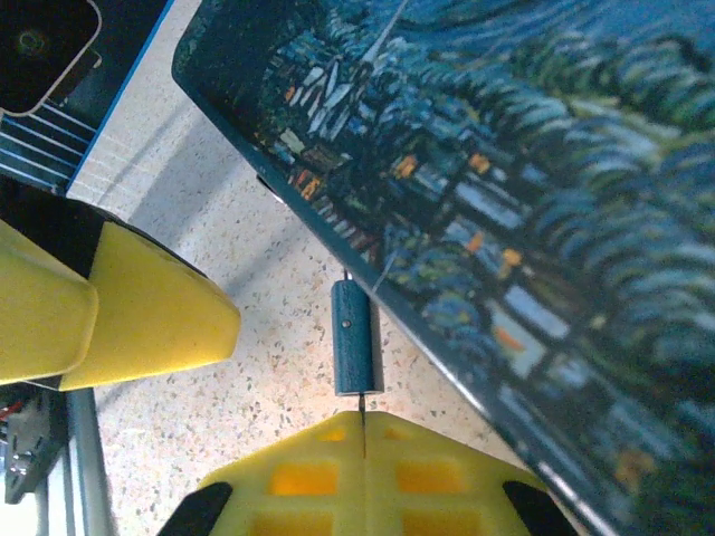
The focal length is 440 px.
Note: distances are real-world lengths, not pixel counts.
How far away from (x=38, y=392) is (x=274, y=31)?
1.141ft

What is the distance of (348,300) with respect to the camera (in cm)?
9.4

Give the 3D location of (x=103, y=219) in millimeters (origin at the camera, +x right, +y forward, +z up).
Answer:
(-85, 143, 18)

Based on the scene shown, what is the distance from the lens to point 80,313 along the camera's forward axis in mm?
72

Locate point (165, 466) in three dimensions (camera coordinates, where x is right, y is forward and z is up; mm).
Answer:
(-89, 200, -89)

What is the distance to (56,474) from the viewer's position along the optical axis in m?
0.278

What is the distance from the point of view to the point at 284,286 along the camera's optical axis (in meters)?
0.184

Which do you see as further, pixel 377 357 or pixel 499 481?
pixel 377 357

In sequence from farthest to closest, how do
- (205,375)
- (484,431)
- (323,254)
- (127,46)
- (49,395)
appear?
(127,46), (49,395), (205,375), (323,254), (484,431)

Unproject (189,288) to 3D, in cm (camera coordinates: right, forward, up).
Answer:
(-5.4, 13.9, -0.5)

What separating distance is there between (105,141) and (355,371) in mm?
502

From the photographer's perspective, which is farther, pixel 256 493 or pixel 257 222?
pixel 257 222

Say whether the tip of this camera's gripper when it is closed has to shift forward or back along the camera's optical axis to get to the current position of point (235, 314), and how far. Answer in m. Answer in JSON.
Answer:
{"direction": "forward", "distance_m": 0.046}

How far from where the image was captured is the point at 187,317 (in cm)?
13.6

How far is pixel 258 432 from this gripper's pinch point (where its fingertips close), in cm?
8.7

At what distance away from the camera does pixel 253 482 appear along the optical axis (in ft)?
0.209

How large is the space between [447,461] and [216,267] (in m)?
0.182

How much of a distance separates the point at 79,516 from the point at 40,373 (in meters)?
0.232

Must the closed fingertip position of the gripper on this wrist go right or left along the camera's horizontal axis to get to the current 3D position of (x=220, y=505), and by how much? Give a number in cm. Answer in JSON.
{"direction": "left", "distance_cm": 2.0}

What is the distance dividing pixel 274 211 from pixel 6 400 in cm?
28.1

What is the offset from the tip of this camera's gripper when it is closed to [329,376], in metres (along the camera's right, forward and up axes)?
(-0.012, 0.059, -0.002)

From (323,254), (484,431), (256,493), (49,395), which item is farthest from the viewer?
(49,395)

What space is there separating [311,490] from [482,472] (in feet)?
0.092

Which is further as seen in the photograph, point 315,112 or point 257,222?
point 257,222

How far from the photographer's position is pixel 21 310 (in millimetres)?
66

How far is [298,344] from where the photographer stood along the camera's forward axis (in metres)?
0.167

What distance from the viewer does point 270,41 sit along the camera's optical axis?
0.291 feet
